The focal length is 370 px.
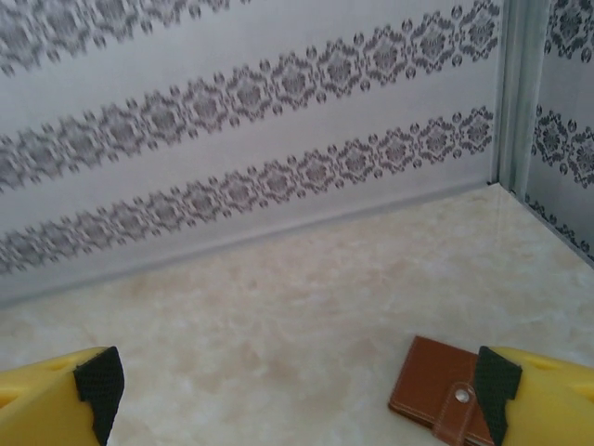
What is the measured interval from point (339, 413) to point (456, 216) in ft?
0.999

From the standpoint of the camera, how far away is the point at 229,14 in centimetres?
42.2

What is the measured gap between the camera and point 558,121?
1.413 ft

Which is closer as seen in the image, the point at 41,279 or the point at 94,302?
the point at 94,302

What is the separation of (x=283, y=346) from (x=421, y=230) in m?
0.238

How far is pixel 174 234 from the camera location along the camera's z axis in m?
0.581

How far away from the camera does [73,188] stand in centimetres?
52.6

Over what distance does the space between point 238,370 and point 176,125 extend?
0.321 metres

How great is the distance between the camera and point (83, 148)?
0.495 metres

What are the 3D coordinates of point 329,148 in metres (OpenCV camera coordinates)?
(0.047, -0.112, 0.520)

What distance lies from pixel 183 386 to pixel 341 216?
325mm

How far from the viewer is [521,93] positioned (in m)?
0.466

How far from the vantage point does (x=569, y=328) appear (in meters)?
0.329

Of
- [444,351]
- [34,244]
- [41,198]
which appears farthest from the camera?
[34,244]

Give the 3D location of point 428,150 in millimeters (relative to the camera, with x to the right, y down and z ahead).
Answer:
(192, -112, 532)

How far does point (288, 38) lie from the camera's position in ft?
1.442

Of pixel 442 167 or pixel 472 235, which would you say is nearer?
pixel 472 235

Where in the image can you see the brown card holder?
[436, 395]
